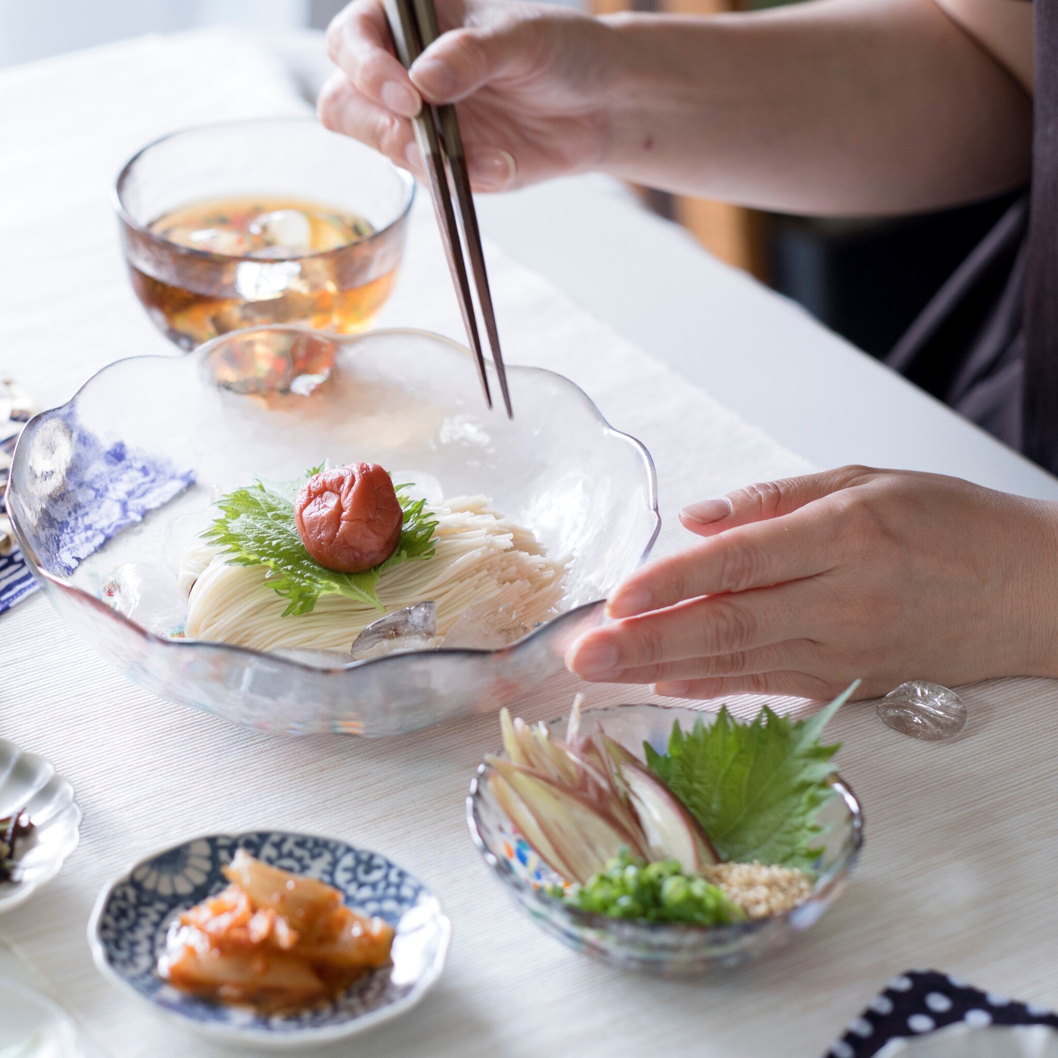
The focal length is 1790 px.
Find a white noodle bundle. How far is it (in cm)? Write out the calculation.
Location: (339, 620)
Opposite edges: (189, 613), (561, 563)
Size in the image = √((561 − 189)² + (613 − 563)²) = 375 px
Actual size ≈ 12.1 cm
Depth = focal length × actual size ÷ size in the image = 1790 × 12.1 ÷ 375 = 57.8 cm
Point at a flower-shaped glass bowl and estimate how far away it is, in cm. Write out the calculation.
Location: (654, 936)
Opposite edges: (473, 838), (835, 895)
Size in the image = √((835 − 473)² + (895 − 838)²) = 366 px
Actual size ≈ 9.4 cm
Depth = focal length × actual size ÷ size in the image = 1790 × 9.4 ÷ 366 = 46.0 cm
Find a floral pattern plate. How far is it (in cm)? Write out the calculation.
Location: (202, 878)
Opposite edges: (91, 922), (447, 945)
Size in the image = √((447 − 91)² + (945 − 922)²) = 357 px
Actual size ≈ 9.3 cm
Depth = focal length × actual size ÷ size in the image = 1790 × 9.3 ÷ 357 = 46.6 cm
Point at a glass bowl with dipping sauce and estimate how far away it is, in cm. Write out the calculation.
Location: (260, 228)
Opposite edges: (121, 230), (406, 223)
Size in the image = √((406 − 121)² + (230 − 223)²) = 285 px
Actual size ≈ 11.8 cm
Depth = focal length × actual size ÷ size in the image = 1790 × 11.8 ÷ 285 = 74.1 cm
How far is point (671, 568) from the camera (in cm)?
52.9
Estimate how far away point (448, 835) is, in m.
0.524
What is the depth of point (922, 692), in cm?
57.3
